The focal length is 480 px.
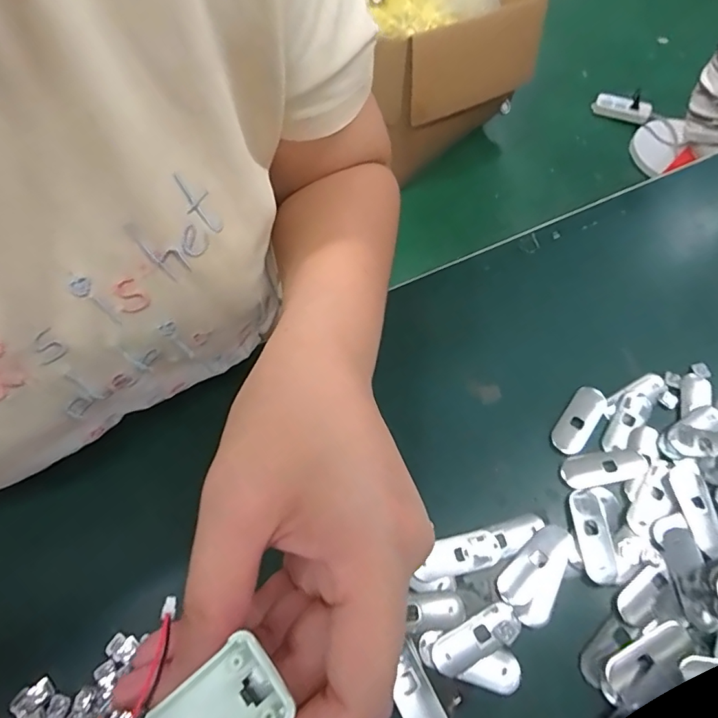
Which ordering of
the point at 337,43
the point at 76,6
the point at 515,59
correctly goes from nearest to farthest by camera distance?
the point at 76,6, the point at 337,43, the point at 515,59

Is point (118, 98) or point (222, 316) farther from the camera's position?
point (222, 316)

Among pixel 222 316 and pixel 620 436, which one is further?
pixel 620 436

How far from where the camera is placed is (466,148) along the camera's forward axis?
57.07 inches

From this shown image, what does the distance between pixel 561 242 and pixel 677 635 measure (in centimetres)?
26.8

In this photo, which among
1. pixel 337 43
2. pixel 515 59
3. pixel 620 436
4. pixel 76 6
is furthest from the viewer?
pixel 515 59

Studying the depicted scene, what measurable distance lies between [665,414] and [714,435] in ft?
0.091

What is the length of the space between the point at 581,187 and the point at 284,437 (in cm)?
143.7

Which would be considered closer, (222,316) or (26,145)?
(26,145)

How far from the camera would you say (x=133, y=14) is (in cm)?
16.0

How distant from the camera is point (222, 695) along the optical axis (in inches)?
4.87

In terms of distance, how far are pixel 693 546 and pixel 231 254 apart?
0.941 ft

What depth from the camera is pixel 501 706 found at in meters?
0.236

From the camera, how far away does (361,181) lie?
0.294 meters

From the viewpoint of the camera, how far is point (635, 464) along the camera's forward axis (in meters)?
0.290

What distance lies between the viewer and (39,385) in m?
0.211

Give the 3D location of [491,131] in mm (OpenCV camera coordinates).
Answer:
(397, -679, 1447)

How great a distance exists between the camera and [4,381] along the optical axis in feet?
0.664

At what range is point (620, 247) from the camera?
380 millimetres

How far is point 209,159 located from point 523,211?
1.257 m

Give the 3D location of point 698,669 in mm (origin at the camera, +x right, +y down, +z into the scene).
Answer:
(165, 150, 235)

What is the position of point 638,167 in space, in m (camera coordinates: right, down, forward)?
(0.788, -0.540, 1.365)

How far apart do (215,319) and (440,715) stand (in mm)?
220
